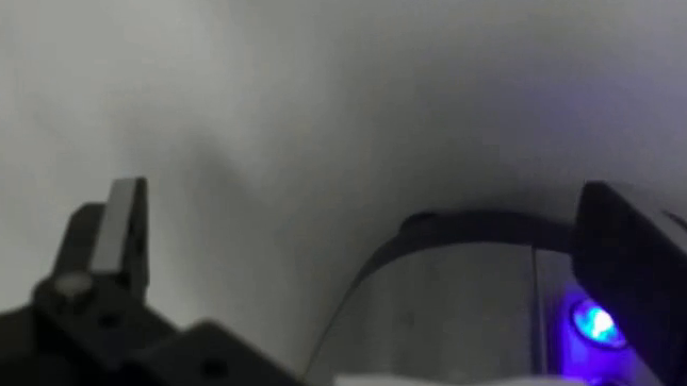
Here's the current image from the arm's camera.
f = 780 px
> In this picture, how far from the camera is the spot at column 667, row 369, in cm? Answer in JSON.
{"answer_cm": 14.4}
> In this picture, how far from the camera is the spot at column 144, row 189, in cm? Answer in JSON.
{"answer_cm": 15.3}
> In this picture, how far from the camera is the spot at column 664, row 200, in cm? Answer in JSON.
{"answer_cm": 19.9}
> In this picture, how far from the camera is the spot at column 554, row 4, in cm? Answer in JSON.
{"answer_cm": 17.2}
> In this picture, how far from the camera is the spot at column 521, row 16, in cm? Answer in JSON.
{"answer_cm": 17.4}
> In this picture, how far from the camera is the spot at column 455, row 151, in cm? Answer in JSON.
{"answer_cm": 19.8}
